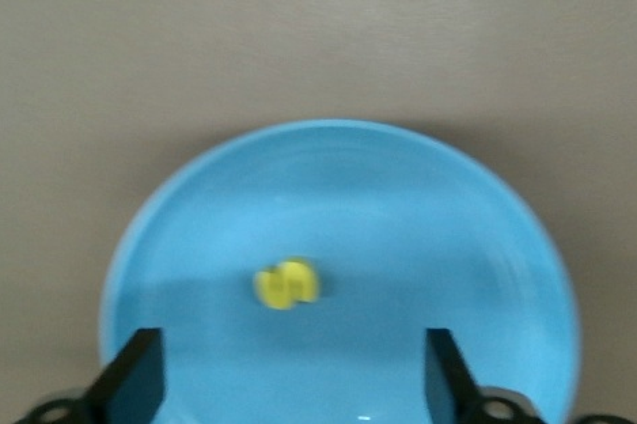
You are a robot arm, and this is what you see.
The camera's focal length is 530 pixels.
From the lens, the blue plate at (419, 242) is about 0.229m away.
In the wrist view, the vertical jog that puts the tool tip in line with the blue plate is 0.015m up.
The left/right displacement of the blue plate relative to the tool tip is 0.050m to the right.
